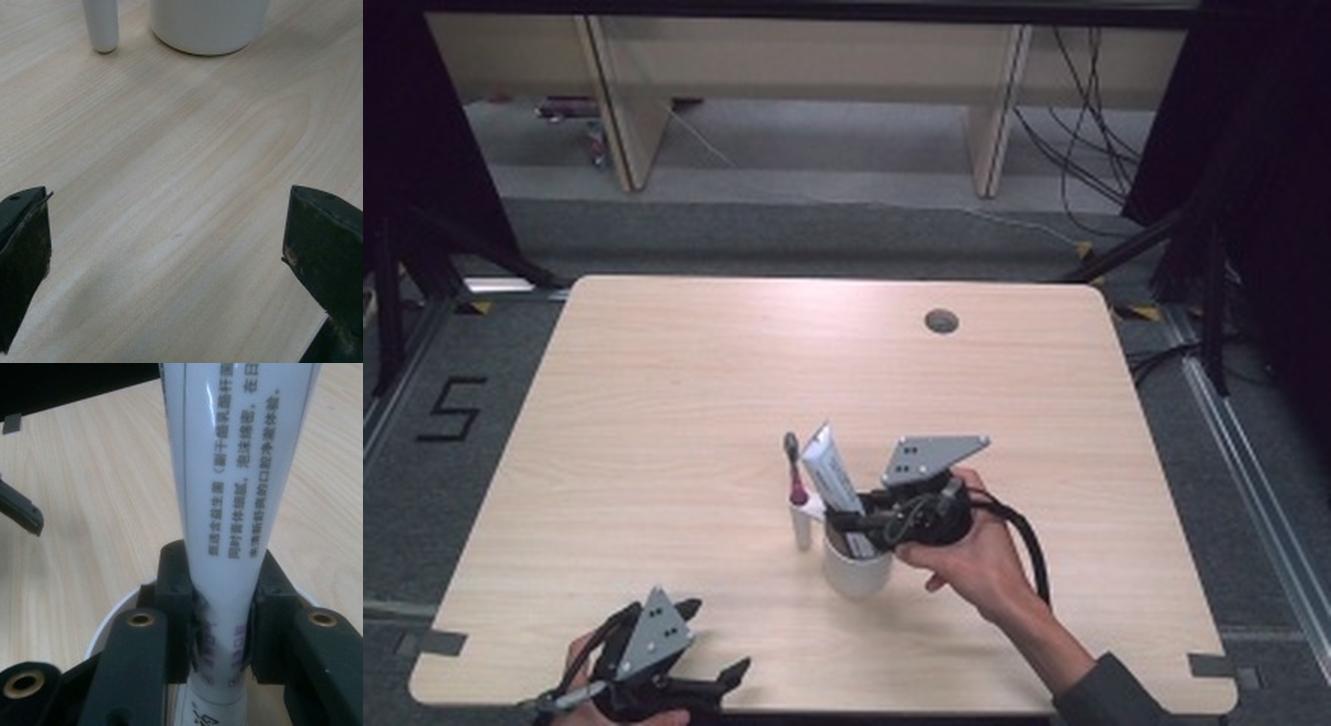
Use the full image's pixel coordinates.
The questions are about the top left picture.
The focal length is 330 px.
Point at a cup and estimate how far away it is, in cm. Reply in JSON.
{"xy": [207, 23], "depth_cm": 17.4}
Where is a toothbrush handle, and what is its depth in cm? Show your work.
Location: (102, 26)
Edge pixels: (88, 27), (117, 25)
Size in the image = sqrt((117 - 88)^2 + (27 - 25)^2) = 29 px
Real size ≈ 1.6 cm
Distance from the camera = focal length * real size / size in the image = 330 * 1.6 / 29 = 18.2 cm
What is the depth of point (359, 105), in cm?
17.3
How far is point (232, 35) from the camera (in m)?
0.182
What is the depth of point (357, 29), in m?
0.208
